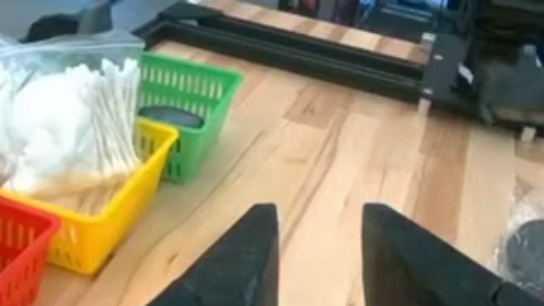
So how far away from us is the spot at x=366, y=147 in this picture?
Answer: Depth: 21.9 inches.
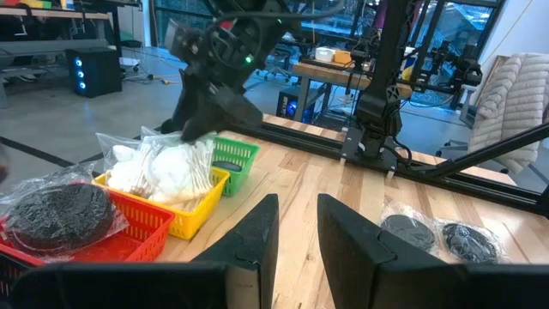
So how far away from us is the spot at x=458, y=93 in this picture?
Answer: Depth: 69.3 inches.
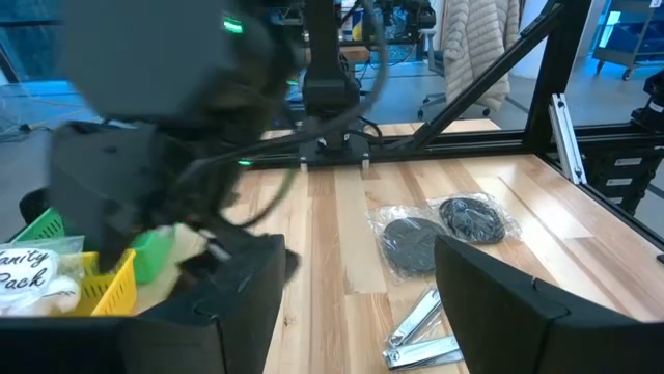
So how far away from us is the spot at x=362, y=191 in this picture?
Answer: Depth: 20.4 inches.
